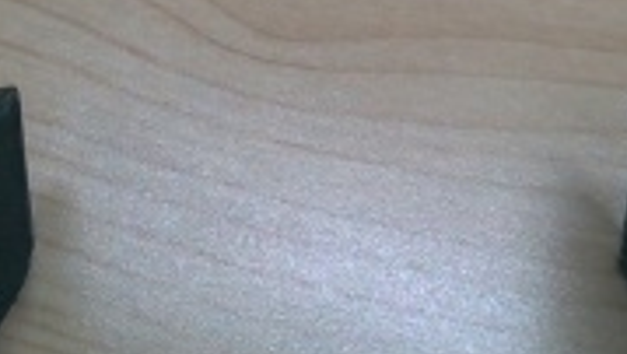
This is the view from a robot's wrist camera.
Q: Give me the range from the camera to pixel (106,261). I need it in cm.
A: 10.2 centimeters
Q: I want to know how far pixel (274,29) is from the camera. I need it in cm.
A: 11.8 centimeters
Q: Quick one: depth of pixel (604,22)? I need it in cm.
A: 12.1 centimeters
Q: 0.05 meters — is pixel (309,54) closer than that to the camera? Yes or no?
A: No
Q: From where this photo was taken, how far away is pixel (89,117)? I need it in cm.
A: 11.0 centimeters
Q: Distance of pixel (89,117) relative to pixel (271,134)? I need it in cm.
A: 2.7 centimeters
